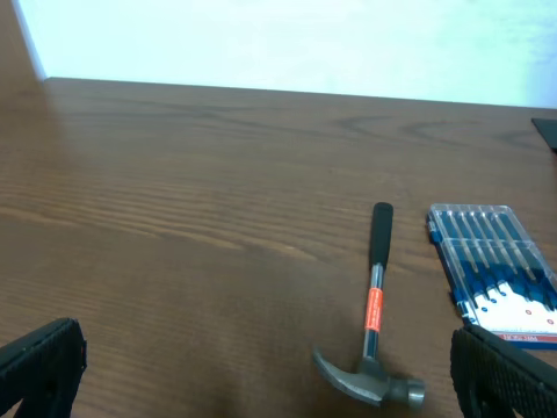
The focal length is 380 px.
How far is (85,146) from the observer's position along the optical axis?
1.531 ft

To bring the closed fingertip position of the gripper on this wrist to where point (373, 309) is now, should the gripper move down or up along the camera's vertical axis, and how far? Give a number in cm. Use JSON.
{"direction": "down", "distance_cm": 3.3}

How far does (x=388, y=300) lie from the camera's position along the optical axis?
274 mm

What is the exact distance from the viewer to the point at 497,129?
482 millimetres

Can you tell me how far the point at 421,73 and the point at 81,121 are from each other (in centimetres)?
48.7

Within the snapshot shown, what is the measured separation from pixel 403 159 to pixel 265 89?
275 mm

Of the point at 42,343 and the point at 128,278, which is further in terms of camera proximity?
the point at 128,278

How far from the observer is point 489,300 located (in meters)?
0.267

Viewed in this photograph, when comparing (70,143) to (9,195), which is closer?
(9,195)

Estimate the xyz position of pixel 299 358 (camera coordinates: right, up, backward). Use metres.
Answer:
(0.013, -0.094, -0.238)

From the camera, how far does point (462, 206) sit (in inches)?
13.14

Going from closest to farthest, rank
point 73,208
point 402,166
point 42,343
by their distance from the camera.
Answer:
point 42,343, point 73,208, point 402,166

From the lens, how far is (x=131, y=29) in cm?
59.6

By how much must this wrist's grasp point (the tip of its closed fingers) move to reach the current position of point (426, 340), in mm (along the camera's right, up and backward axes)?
(100, -52, -153)

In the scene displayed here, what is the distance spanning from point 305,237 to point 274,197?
0.210 feet

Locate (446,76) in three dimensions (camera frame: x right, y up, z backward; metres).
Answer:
(0.234, 0.186, -0.531)

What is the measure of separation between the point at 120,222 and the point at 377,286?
0.235m

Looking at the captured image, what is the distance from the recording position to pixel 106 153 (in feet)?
1.475

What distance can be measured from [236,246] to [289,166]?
0.450 feet

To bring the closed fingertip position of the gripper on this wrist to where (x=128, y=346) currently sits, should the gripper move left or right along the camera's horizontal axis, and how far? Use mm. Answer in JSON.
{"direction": "left", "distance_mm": 96}

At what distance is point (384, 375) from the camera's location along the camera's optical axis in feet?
0.724

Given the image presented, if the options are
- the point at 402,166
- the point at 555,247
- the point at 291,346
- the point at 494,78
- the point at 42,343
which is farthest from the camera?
the point at 494,78

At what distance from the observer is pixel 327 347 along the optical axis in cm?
24.4

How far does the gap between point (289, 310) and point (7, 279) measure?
0.742ft

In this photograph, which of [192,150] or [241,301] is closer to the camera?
[241,301]

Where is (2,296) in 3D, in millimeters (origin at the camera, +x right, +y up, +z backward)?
(-209, -67, -278)

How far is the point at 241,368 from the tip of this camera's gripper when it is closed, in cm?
15.3
